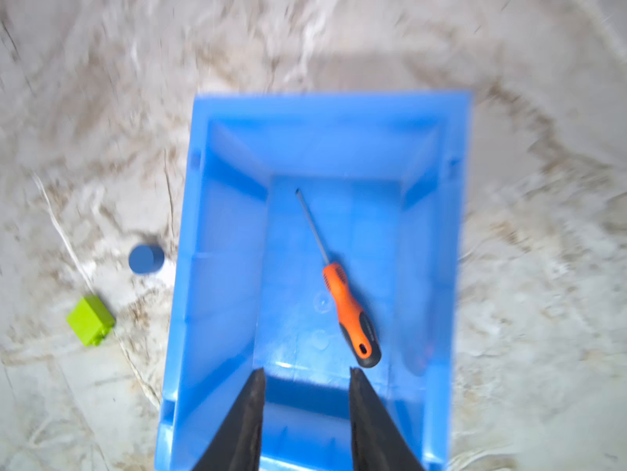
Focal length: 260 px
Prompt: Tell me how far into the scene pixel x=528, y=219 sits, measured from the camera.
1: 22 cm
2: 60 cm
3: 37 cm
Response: 1: 22 cm

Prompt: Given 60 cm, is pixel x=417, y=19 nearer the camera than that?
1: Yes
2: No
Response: 1: Yes

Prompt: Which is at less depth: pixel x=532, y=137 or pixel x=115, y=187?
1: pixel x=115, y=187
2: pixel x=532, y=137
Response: 2: pixel x=532, y=137

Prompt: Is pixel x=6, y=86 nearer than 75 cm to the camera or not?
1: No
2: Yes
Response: 2: Yes

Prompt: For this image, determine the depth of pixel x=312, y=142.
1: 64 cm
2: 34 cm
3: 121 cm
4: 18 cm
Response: 4: 18 cm

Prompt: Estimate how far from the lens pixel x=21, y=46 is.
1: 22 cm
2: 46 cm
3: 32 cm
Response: 3: 32 cm

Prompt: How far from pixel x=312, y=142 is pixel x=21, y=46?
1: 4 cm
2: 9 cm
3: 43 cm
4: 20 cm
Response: 3: 43 cm

